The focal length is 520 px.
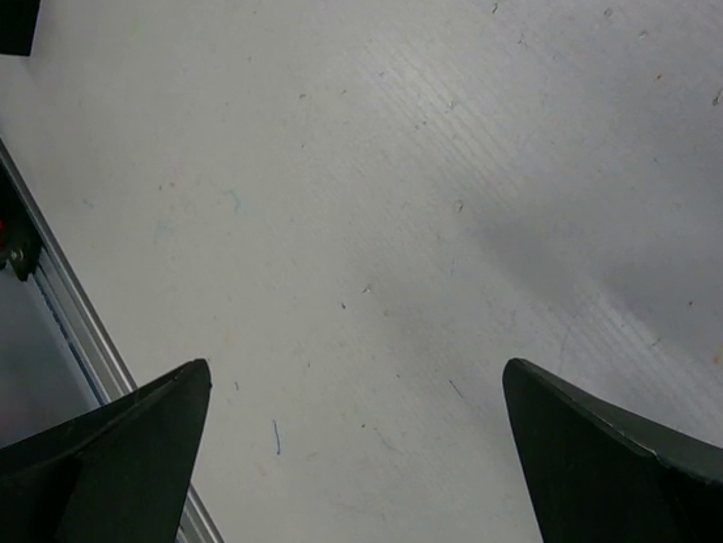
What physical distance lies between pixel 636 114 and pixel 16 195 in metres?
0.558

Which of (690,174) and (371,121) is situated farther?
(371,121)

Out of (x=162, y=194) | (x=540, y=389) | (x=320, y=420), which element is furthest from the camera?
(x=162, y=194)

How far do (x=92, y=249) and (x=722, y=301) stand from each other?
1.486ft

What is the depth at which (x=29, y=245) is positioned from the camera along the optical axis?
1.677 feet

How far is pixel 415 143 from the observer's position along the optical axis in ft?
0.726

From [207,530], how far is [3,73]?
46.4 cm

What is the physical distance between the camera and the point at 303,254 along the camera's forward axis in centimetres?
27.8

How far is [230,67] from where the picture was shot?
28.5 centimetres

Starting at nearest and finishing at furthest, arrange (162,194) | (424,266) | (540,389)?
(540,389), (424,266), (162,194)

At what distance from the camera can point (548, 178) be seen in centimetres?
18.8

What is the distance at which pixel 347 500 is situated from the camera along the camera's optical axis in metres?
0.299

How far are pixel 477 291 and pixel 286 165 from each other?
123 mm

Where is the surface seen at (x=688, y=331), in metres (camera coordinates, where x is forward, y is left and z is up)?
(0.170, -0.109, -0.020)

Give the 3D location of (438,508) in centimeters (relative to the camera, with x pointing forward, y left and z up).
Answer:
(25.6, -3.8, -11.8)

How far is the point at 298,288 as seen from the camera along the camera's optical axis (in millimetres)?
287

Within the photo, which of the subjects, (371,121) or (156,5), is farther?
(156,5)

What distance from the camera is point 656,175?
0.166 meters

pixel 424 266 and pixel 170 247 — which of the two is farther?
pixel 170 247

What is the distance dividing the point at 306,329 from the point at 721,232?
0.200 m

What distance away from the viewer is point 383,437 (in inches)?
10.63

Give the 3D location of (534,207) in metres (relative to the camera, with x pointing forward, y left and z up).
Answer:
(0.194, -0.065, 0.024)

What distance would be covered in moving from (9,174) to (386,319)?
0.475 meters
